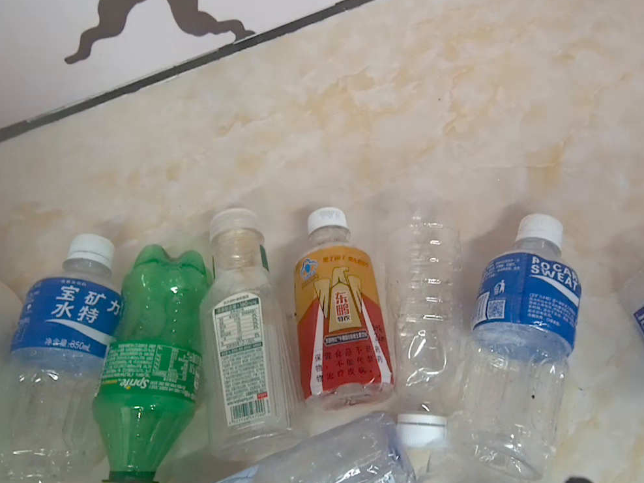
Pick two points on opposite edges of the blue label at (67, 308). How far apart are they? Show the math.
Real size ≈ 4.5 cm
Opposite edges: (64, 348), (70, 277)
Size in pixels = sqrt((70 - 64)^2 + (348 - 277)^2) = 71 px
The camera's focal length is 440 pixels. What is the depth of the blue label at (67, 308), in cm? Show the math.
Depth = focal length * real size / size in pixels = 440 * 4.5 / 71 = 27.9 cm
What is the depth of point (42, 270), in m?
0.374
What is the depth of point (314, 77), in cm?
45.1
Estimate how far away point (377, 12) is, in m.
0.489
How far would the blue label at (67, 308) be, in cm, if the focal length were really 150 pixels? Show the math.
Depth = focal length * real size / size in pixels = 150 * 4.5 / 71 = 9.5 cm
